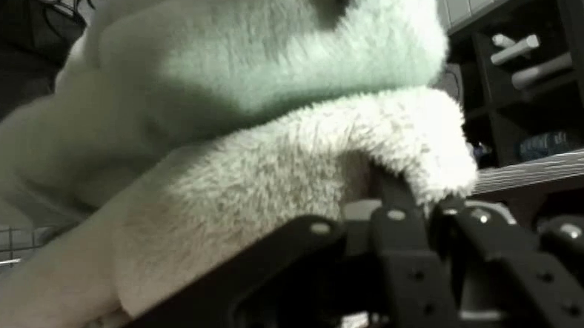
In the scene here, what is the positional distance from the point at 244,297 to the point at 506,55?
1.33m

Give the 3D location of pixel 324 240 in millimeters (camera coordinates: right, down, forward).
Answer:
(7, 16, 116)

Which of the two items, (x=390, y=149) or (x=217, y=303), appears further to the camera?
(x=390, y=149)

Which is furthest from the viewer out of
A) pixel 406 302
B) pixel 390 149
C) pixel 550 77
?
pixel 550 77

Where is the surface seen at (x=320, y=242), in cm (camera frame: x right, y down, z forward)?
(0.6, 1.6, 11.5)

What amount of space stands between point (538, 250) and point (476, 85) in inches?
53.29

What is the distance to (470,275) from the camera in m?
0.13

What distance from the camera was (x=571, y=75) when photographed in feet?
3.65

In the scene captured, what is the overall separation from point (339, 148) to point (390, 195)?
2.2 cm

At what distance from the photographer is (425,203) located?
0.473ft

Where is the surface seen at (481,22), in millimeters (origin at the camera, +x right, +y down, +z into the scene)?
(468, -350, 1312)

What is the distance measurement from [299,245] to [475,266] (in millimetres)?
40

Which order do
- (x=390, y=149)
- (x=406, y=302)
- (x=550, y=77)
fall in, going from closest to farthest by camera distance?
1. (x=406, y=302)
2. (x=390, y=149)
3. (x=550, y=77)

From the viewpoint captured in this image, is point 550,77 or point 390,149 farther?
point 550,77

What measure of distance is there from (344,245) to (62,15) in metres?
0.80

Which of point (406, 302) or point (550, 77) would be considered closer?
point (406, 302)

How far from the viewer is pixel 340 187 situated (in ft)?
0.52

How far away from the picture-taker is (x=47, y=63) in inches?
34.39

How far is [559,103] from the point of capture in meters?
1.18

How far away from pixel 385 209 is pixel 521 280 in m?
0.04

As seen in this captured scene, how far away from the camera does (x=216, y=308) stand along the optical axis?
3.78 inches

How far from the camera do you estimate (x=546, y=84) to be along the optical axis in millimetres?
1188

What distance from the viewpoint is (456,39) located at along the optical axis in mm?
1395
